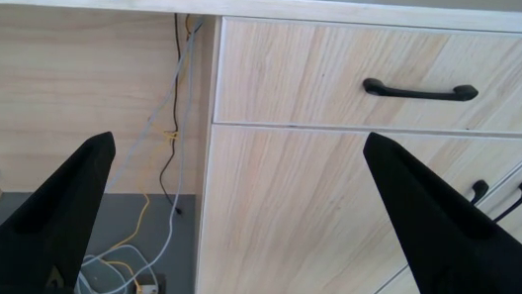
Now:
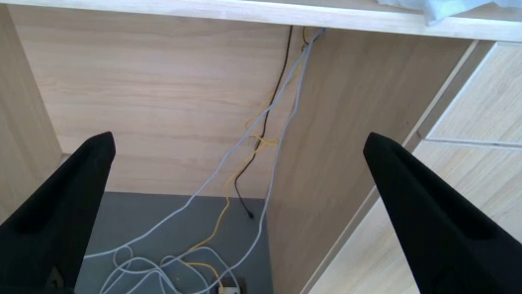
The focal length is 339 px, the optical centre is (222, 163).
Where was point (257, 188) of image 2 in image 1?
[185, 185]
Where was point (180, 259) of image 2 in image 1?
[100, 258]
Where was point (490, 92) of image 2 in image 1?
[249, 71]
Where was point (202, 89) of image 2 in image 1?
[105, 84]
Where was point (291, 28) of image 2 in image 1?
[175, 18]
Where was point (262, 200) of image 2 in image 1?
[192, 196]
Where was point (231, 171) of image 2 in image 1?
[155, 168]
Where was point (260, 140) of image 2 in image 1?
[173, 134]
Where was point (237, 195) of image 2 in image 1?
[163, 191]
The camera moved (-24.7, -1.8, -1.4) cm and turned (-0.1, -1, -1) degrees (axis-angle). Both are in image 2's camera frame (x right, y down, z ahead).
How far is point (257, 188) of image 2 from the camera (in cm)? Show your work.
Same point in image 1: (185, 185)
Lens distortion: small
Without the rotation = (185, 185) rotated by (0.1, 1, 1) degrees = (191, 184)
Disparity in x = 191 - 257 = -66 px
Pixels from centre = 191 - 222 = -31 px
Depth = (focal length · move right - pixels from centre · move ahead) / disparity = (339 · (-24.7) - (-31) · (-1.4)) / (-66) = (-8373.3 - 43.4) / (-66) = -8416.7 / (-66) = 127.5 cm
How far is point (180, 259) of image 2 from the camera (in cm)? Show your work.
Same point in image 1: (100, 258)
Lens distortion: small
Without the rotation = (100, 258) rotated by (0.1, 1, 1) degrees = (105, 255)
Disparity in x = 105 - 180 = -75 px
Pixels from centre = 105 - 222 = -117 px
Depth = (focal length · move right - pixels from centre · move ahead) / disparity = (339 · (-24.7) - (-117) · (-1.4)) / (-75) = (-8373.3 - 163.8) / (-75) = -8537.1 / (-75) = 113.8 cm
